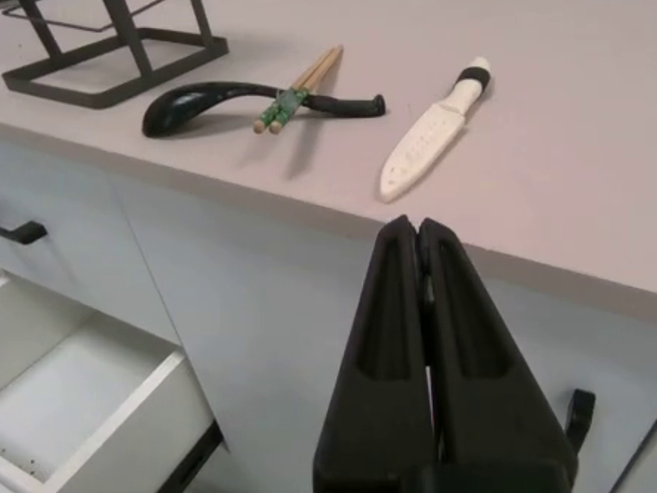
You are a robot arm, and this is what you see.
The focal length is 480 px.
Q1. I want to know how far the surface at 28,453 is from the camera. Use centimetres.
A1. 64.2 cm, roughly.

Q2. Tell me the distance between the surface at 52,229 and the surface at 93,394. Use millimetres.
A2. Estimated: 300 mm.

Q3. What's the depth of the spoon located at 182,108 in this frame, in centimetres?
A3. That's 32.6 cm.

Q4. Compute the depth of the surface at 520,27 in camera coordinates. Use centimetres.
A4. Looks like 52.3 cm.

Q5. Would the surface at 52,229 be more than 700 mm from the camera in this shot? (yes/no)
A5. no

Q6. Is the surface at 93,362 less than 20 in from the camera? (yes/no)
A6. no

